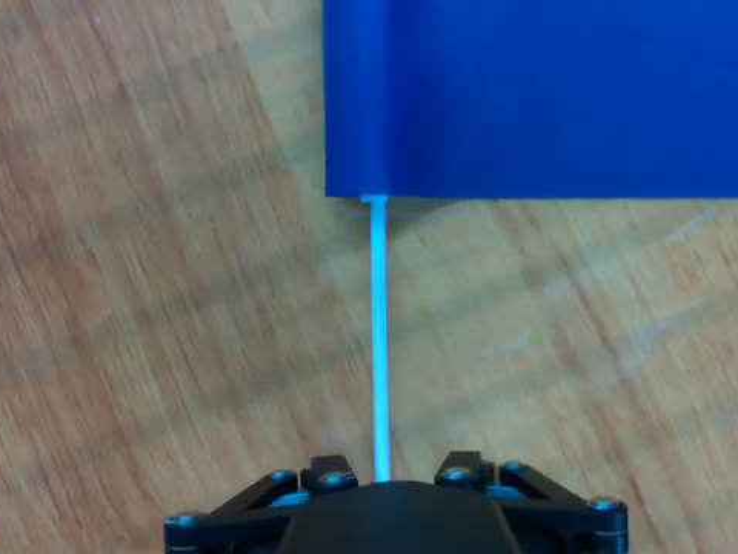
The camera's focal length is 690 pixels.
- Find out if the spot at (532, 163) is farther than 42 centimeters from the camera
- no
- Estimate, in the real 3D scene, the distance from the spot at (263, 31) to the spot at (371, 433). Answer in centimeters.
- 16.2 centimeters
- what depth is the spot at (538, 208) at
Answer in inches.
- 10.8 inches
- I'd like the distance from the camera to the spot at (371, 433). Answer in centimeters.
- 28.1 centimeters
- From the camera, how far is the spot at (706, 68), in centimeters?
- 27.0 centimeters
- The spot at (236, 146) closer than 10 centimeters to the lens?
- no
